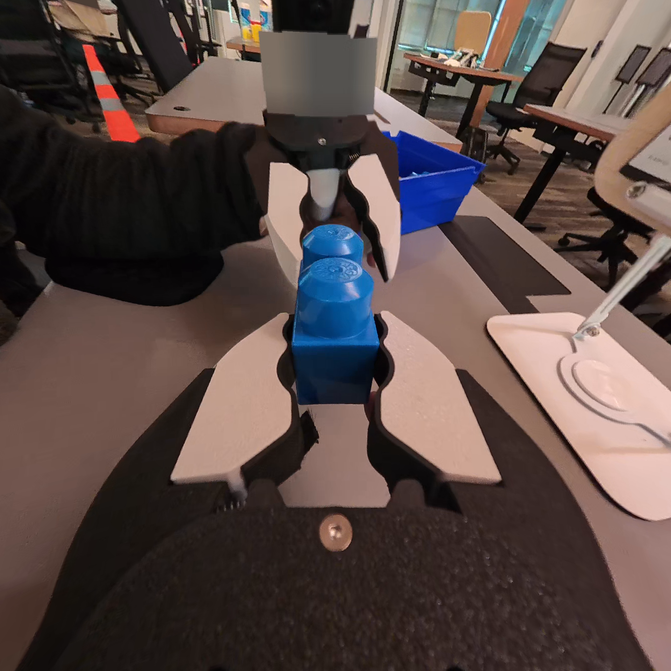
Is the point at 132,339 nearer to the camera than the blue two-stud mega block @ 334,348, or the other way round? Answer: blue two-stud mega block @ 334,348
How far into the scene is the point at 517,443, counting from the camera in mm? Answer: 69
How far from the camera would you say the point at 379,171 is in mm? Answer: 197
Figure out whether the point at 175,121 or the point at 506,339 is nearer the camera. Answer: point at 506,339
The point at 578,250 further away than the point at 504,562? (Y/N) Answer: Y
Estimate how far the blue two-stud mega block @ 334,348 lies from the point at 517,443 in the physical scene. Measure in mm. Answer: 60
